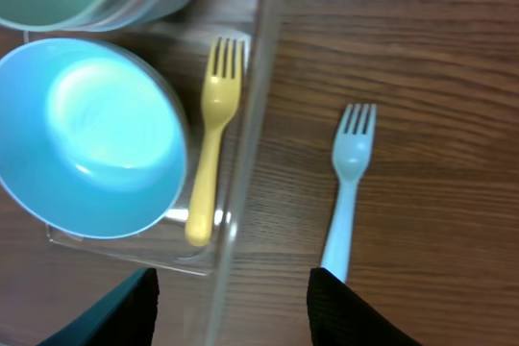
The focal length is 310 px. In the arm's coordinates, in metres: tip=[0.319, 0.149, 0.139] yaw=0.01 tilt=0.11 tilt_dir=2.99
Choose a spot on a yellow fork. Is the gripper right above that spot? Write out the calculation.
Yellow fork: pixel (224, 70)
Where the gripper would land: (249, 140)
Gap right in the image ≈ -0.018 m
Gap up in the image ≈ 0.048 m
Image right, in the arm's axes = (cos(yaw), sin(yaw)) = (cos(0.01), sin(0.01)) = (1.000, 0.010)
Image up, in the arm's axes = (-sin(yaw), cos(yaw)) = (-0.010, 1.000)
Move = gap right · image right + gap up · image up = -0.018 · (1.000, 0.010) + 0.048 · (-0.010, 1.000) = (-0.018, 0.048) m
Goal = tip + move = (0.319, 0.149) + (-0.018, 0.048) = (0.301, 0.197) m
Length of the move = √((-0.018)² + 0.048²) = 0.051 m
Lined up (within 0.02 m)? 0.051 ≥ 0.02, so no
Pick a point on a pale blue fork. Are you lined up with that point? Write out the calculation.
Pale blue fork: pixel (352, 149)
Where the gripper would land: (249, 140)
Gap right in the image ≈ 0.071 m
Gap up in the image ≈ -0.001 m
Image right, in the arm's axes = (cos(yaw), sin(yaw)) = (cos(0.01), sin(0.01)) = (1.000, 0.010)
Image up, in the arm's axes = (-sin(yaw), cos(yaw)) = (-0.010, 1.000)
Move = gap right · image right + gap up · image up = 0.071 · (1.000, 0.010) + (-0.001) · (-0.010, 1.000) = (0.071, 0.000) m
Goal = tip + move = (0.319, 0.149) + (0.071, 0.000) = (0.390, 0.149) m
Length of the move = √(0.071² + 0.000²) = 0.071 m
Lined up (within 0.02 m)? 0.071 ≥ 0.02, so no
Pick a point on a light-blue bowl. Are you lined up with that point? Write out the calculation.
Light-blue bowl: pixel (83, 125)
Where the gripper would land: (249, 140)
Gap right in the image ≈ -0.115 m
Gap up in the image ≈ 0.012 m
Image right, in the arm's axes = (cos(yaw), sin(yaw)) = (cos(0.01), sin(0.01)) = (1.000, 0.010)
Image up, in the arm's axes = (-sin(yaw), cos(yaw)) = (-0.010, 1.000)
Move = gap right · image right + gap up · image up = -0.115 · (1.000, 0.010) + 0.012 · (-0.010, 1.000) = (-0.115, 0.011) m
Goal = tip + move = (0.319, 0.149) + (-0.115, 0.011) = (0.204, 0.160) m
Length of the move = √((-0.115)² + 0.011²) = 0.116 m
Lined up (within 0.02 m)? 0.116 ≥ 0.02, so no
